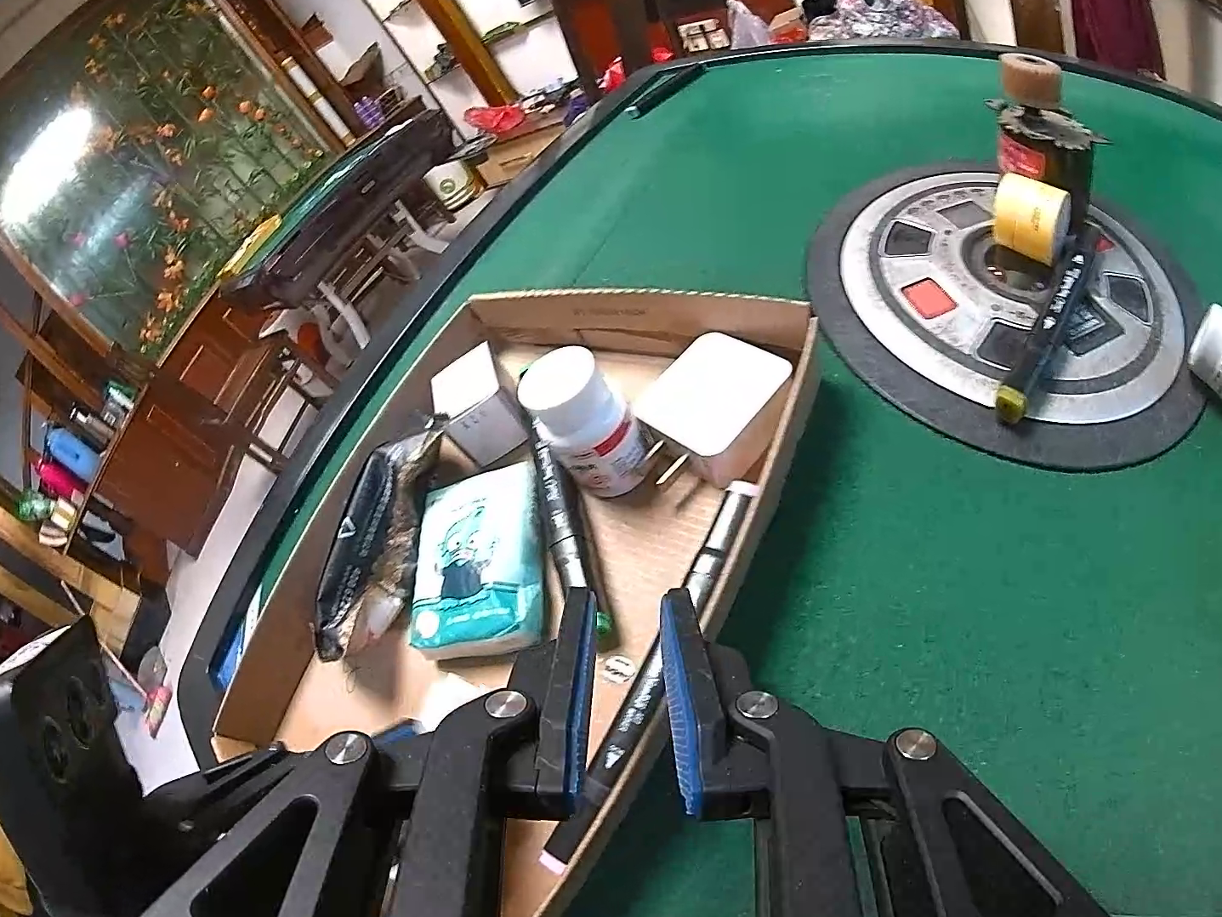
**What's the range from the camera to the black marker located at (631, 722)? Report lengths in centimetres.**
About 14.4 centimetres.

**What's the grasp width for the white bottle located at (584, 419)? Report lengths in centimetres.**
About 3.1 centimetres.

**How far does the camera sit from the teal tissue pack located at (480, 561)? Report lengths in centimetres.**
About 18.7 centimetres.

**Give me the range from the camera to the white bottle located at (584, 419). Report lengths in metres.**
About 0.176 metres.

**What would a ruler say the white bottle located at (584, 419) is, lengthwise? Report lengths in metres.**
About 0.061 metres.

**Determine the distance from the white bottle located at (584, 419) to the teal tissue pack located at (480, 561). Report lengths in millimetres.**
About 65 millimetres.

